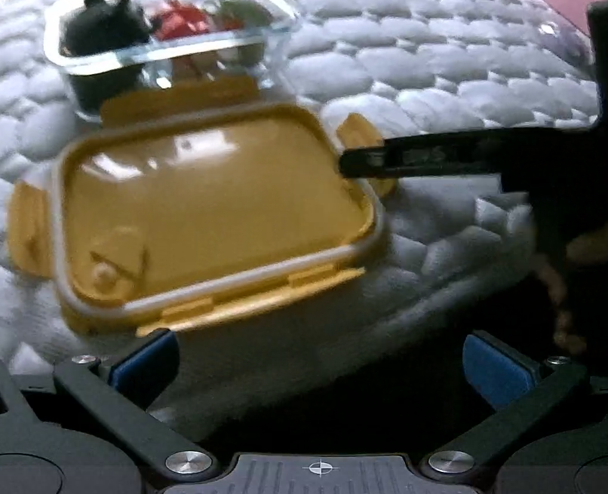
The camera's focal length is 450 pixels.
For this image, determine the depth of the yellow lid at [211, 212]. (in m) That's 0.242 m.
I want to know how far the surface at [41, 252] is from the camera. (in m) It's about 0.204 m away.
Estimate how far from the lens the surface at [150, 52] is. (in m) Looks like 0.251 m.
